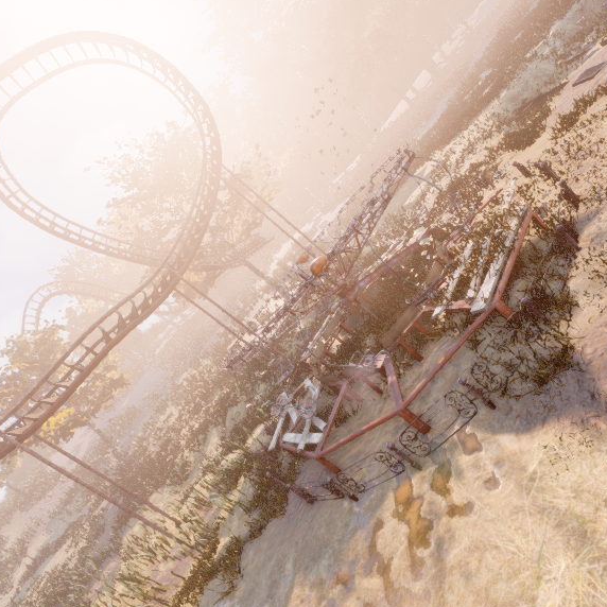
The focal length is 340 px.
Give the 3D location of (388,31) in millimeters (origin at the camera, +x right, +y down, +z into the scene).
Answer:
(13352, -42179, 53967)

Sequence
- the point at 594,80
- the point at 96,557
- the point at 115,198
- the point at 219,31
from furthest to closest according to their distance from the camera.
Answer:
the point at 219,31
the point at 115,198
the point at 96,557
the point at 594,80

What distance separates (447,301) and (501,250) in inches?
69.6

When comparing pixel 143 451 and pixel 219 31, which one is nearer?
pixel 143 451

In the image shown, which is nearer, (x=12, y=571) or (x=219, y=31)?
(x=12, y=571)

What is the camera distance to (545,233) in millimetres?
8341

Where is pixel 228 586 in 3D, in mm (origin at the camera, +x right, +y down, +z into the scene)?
(-2197, 8352, 9783)

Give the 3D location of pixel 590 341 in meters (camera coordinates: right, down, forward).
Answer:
(4.82, 0.64, 5.55)

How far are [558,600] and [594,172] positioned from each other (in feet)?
30.9

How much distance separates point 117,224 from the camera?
96.1 ft

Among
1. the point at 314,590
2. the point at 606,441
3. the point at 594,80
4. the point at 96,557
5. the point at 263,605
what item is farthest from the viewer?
the point at 96,557

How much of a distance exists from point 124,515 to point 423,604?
2714 cm

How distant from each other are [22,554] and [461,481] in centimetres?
4972

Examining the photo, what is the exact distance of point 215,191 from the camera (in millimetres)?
22652

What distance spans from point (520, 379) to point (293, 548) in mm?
7185

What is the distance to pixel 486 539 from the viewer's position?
4.89 metres

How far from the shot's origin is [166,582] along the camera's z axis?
46.3 feet

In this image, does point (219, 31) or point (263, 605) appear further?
point (219, 31)

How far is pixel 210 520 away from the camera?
50.8 ft

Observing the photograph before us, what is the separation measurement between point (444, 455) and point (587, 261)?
15.9ft

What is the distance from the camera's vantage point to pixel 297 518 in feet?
31.5

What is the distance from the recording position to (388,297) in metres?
14.0

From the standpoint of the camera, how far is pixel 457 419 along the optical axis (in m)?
7.14
